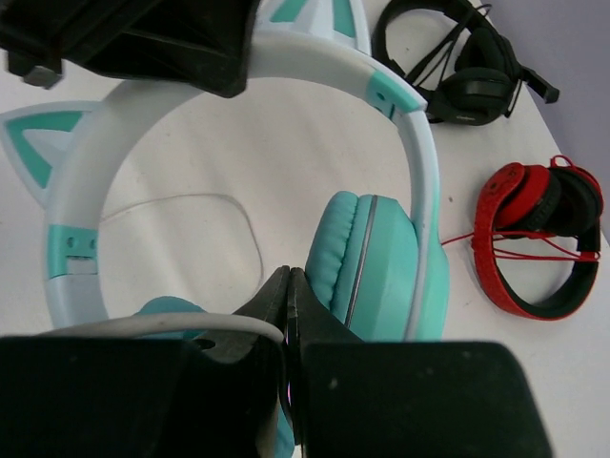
Give me the range from the camera to the spot at (584,355).
(A) 41 inches (B) 28 inches (C) 19 inches
=> (C) 19 inches
How far is the spot at (136,92) from me, looking through this camera?
(A) 7 inches (B) 14 inches (C) 3 inches
=> (A) 7 inches
What's the distance between the spot at (295,333) and the spot at (136,92)?
(A) 12 inches (B) 6 inches (C) 4 inches (D) 8 inches
=> (B) 6 inches
At what distance from the camera does the padded ear cup seen at (381,258) appear?
(A) 27 inches (B) 9 inches (C) 5 inches (D) 16 inches
=> (C) 5 inches
I want to know how far the spot at (578,366) is from the padded ear cup seen at (381,258).
(A) 19 inches (B) 55 inches (C) 33 inches
=> (A) 19 inches
Of the spot at (293,150) and the spot at (348,17), which lies nearer to the camera?
(A) the spot at (348,17) (B) the spot at (293,150)
=> (A) the spot at (348,17)
